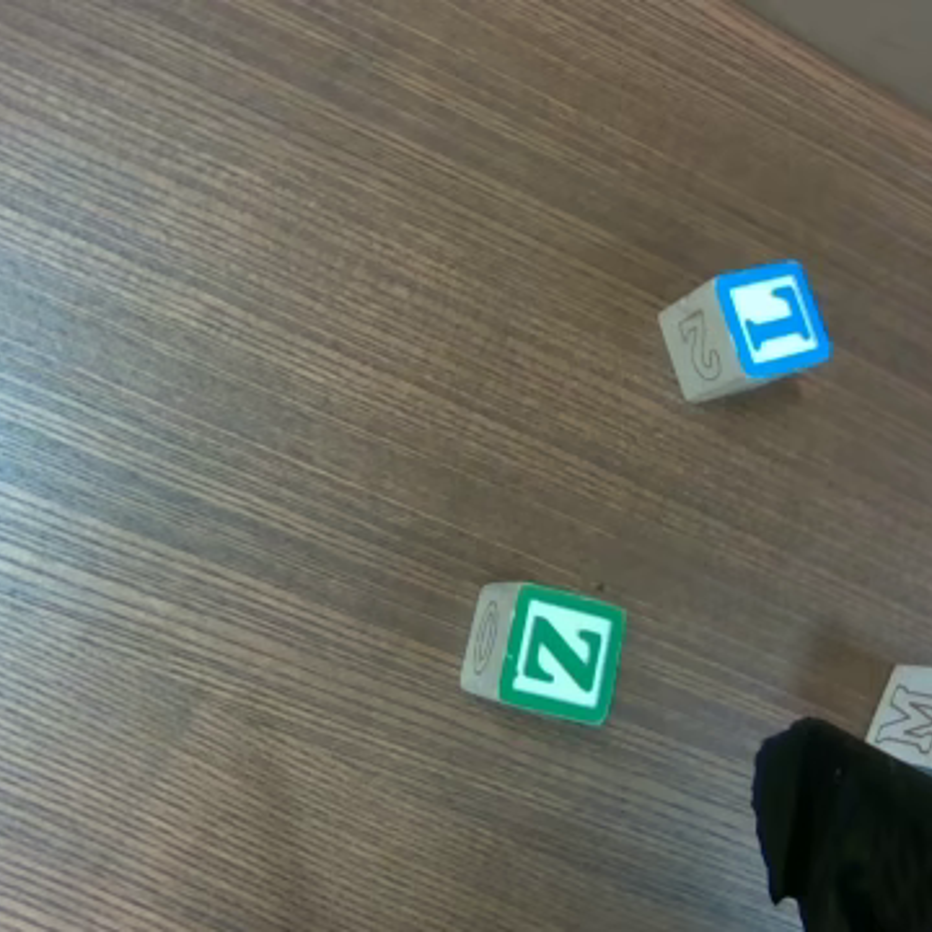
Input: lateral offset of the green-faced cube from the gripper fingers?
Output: 4.2 cm to the right
